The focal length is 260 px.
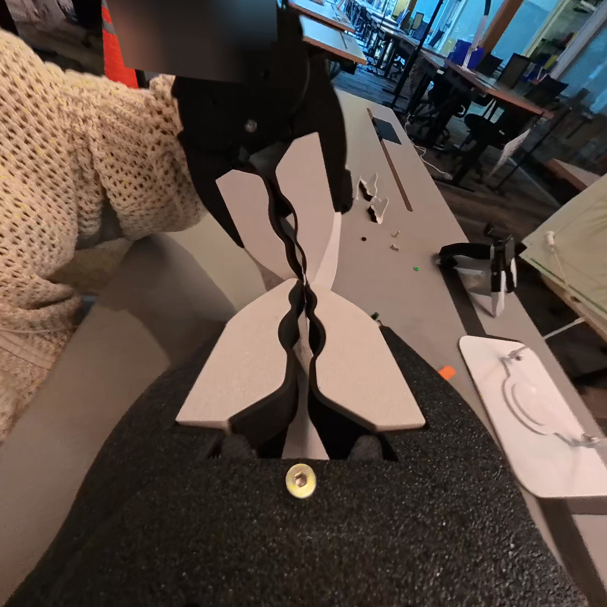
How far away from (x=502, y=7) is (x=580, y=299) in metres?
5.447

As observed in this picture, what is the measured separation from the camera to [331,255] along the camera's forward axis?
14.6cm

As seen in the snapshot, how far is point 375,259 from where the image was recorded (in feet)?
1.701

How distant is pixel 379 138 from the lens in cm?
108.8

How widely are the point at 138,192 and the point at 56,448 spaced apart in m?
0.253

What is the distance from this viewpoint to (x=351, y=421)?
6.5 cm

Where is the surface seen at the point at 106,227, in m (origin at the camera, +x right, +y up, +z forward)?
(-0.240, 0.093, 0.313)

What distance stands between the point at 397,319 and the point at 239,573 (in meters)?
0.434

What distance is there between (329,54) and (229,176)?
2835 mm

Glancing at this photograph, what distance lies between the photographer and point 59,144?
23.5cm

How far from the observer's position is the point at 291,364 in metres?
0.080

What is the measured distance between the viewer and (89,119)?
0.239m

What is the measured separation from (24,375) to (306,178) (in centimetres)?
31.6

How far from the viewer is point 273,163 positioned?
158 millimetres

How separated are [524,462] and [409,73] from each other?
542.2 centimetres

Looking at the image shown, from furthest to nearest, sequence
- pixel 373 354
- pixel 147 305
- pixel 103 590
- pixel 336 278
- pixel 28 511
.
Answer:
1. pixel 336 278
2. pixel 147 305
3. pixel 28 511
4. pixel 373 354
5. pixel 103 590

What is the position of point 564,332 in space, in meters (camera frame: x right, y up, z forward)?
(1.858, -0.206, 1.829)

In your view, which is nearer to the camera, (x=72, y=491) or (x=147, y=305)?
(x=72, y=491)

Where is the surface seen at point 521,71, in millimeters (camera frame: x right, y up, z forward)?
(2640, 2804, 3103)

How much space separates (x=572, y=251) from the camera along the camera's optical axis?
313mm

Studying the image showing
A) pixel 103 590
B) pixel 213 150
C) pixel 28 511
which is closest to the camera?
pixel 103 590

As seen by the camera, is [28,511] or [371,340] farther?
[28,511]
